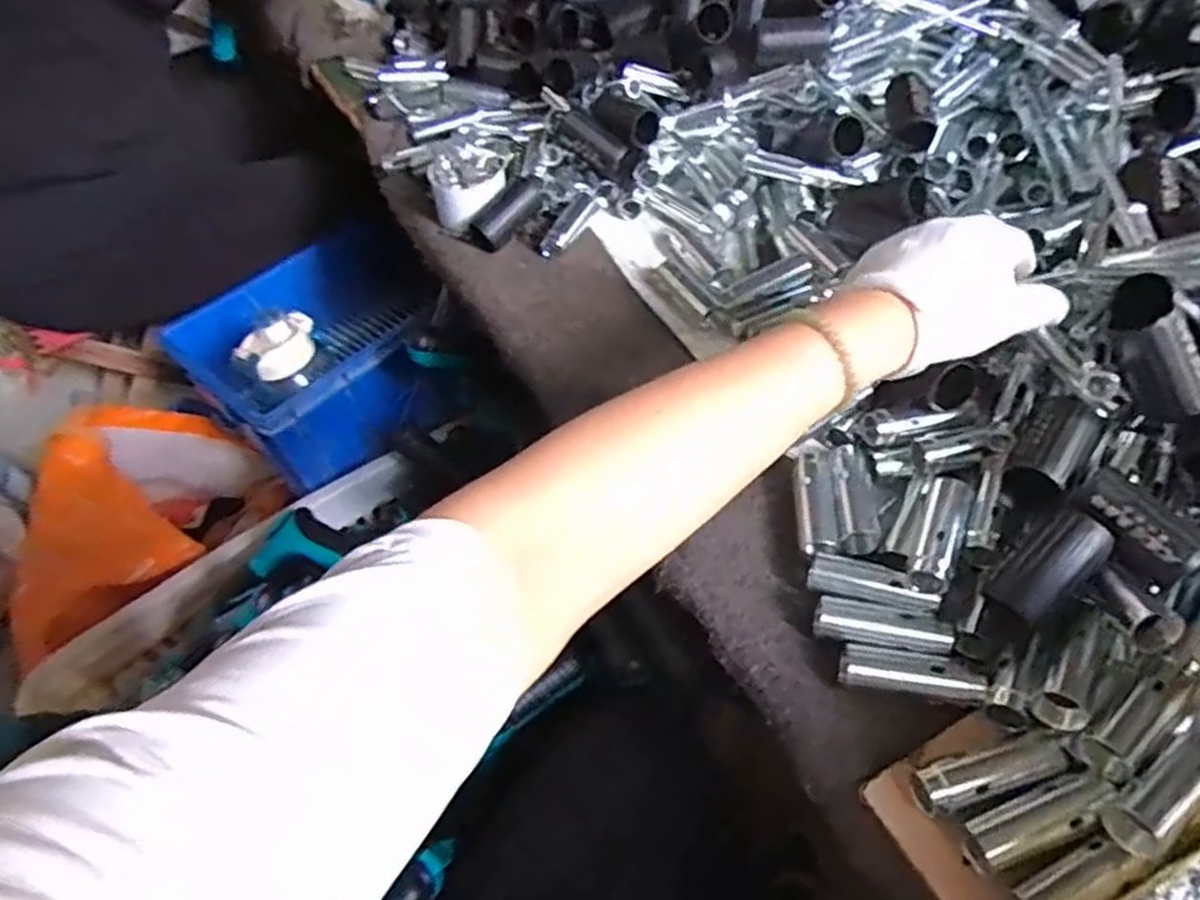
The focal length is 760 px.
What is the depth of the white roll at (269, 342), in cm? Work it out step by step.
Edges: (233, 351), (316, 351)
Actual size ≈ 9.1 cm
Size in the image = 316 - 233 = 83 px
Distance = focal length * actual size / size in the image = 760 * 9.1 / 83 = 83.3 cm
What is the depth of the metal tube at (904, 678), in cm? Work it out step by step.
Edges: (840, 662), (988, 686)
Actual size ≈ 8.0 cm
Size in the image = sqrt((988 - 840)^2 + (686 - 662)^2) = 150 px
Distance = focal length * actual size / size in the image = 760 * 8.0 / 150 = 40.5 cm
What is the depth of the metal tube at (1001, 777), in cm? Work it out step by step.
Edges: (917, 796), (1068, 739)
Actual size ≈ 7.8 cm
Size in the image = sqrt((1068 - 917)^2 + (796 - 739)^2) = 161 px
Distance = focal length * actual size / size in the image = 760 * 7.8 / 161 = 36.8 cm
